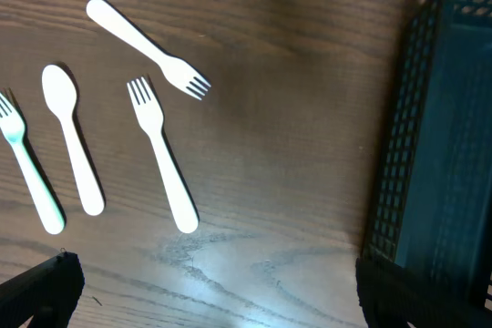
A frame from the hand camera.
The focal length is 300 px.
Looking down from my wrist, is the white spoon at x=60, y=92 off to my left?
yes

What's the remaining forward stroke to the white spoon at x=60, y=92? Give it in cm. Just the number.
24.1

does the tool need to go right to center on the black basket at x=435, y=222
yes

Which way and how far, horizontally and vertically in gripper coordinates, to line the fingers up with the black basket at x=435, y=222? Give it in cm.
right 20.9, down 9.9

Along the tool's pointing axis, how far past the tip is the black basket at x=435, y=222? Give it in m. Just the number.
0.155

